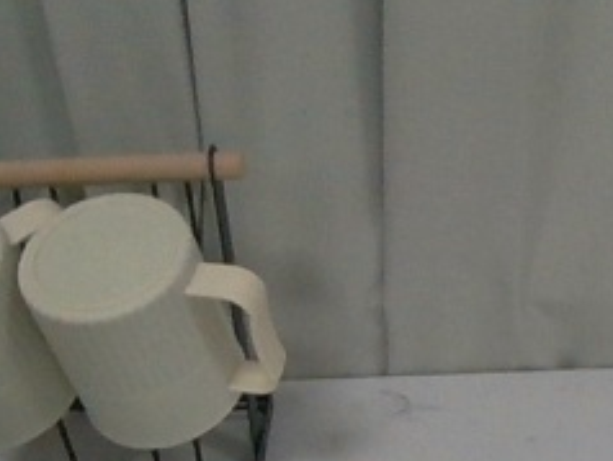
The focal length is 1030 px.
Query: Verify: width of the cup near [130, 307] > 17 cm? Answer yes or no.
Result: No
Query: What distance separates the cup near [130, 307] from the camera? Answer in a sentence.
Result: I'd say 41.6 cm.
